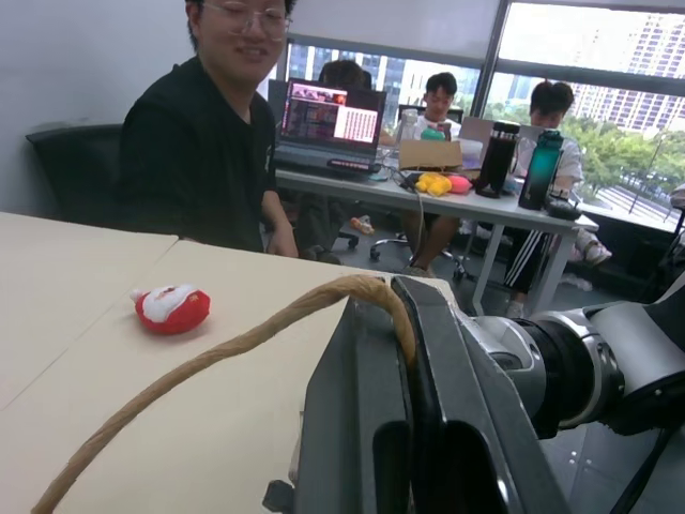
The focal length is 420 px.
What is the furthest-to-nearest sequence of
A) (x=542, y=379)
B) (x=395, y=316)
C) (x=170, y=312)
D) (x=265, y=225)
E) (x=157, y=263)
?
(x=265, y=225) > (x=157, y=263) > (x=170, y=312) > (x=542, y=379) > (x=395, y=316)

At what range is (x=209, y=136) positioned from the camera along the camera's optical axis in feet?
2.72

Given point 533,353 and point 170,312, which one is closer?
point 533,353

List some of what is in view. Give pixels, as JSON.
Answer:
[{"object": "cord handle", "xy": [214, 359]}]

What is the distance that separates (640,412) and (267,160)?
85.9 cm

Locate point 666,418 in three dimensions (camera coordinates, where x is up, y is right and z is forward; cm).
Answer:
(-9.5, 19.4, 25.0)

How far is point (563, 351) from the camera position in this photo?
9.64 inches

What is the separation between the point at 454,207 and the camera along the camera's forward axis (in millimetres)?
1072

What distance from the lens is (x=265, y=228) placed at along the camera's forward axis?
41.93 inches

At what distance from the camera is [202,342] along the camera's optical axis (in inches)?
18.56

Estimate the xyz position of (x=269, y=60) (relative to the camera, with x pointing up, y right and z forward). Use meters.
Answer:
(0.389, -0.142, 0.825)

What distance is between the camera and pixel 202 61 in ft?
2.74

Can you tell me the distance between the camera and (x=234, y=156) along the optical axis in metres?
0.88

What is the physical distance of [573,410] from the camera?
24.6 cm

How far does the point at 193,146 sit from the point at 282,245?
0.33 meters

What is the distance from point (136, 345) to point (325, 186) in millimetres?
757

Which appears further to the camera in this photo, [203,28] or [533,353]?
[203,28]
